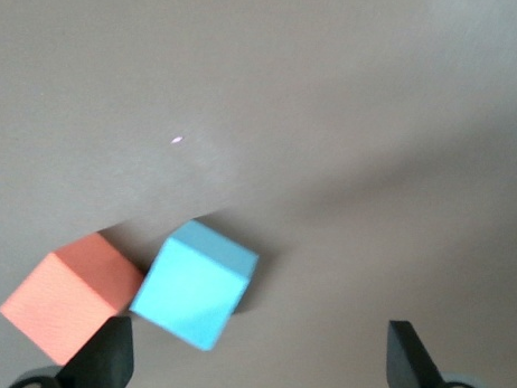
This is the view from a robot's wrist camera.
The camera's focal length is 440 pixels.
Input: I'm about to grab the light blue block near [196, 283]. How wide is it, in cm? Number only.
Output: 6.3
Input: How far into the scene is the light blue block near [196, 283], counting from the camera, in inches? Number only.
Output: 11.5
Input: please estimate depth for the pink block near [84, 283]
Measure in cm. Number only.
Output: 29.5
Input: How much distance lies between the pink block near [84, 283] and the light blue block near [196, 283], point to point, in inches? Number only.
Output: 3.0
